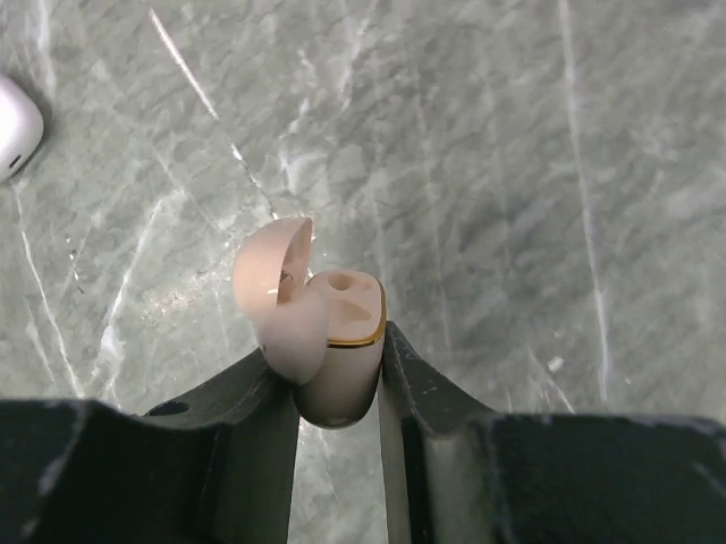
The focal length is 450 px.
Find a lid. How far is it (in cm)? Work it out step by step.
Pixel: (273, 257)
Edges: (248, 237), (298, 287)
Size in the image = √((298 - 248)² + (287 - 237)²) = 71 px
Actual size ≈ 1.7 cm
Distance from the camera = focal length × actual size / size in the image = 450 × 1.7 / 71 = 10.8 cm
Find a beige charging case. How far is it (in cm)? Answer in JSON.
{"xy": [321, 328], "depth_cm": 10.0}
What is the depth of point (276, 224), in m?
0.115
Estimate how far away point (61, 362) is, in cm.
23.9
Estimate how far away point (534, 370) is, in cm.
22.8
